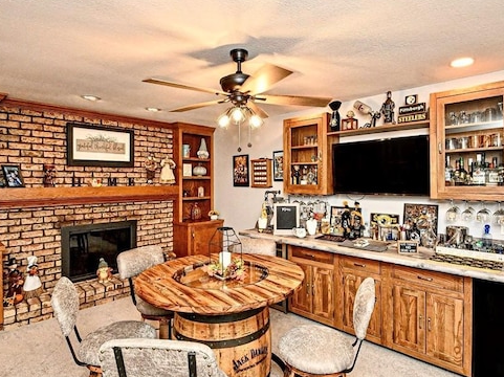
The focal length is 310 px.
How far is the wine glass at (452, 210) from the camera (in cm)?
298.8
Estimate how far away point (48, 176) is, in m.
4.004
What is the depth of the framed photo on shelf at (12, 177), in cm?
368.0
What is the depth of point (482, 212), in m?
2.824
